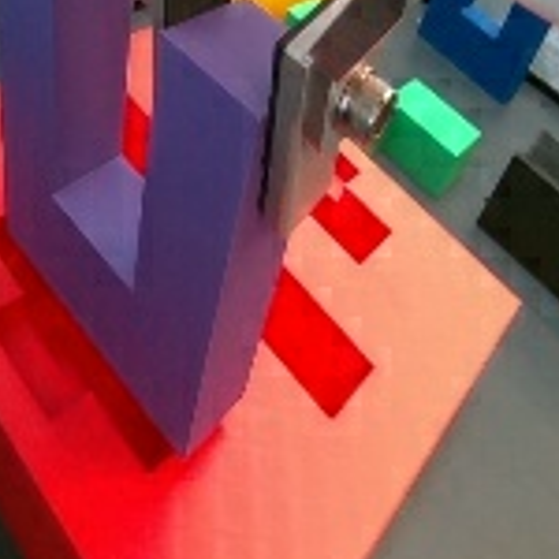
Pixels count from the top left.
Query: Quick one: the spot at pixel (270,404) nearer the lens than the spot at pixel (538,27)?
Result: Yes
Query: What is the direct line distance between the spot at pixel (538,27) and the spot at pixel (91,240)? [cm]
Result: 47.7 centimeters
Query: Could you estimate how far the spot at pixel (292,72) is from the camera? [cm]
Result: 11.2 centimeters
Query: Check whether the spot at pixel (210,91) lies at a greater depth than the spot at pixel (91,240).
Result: No
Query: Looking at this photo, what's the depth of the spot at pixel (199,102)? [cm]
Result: 12.8 centimeters
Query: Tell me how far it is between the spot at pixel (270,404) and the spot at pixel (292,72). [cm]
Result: 13.0 centimeters
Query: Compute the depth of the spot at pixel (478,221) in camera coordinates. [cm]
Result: 44.0 centimeters
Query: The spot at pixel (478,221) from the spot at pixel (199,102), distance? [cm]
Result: 35.1 centimeters
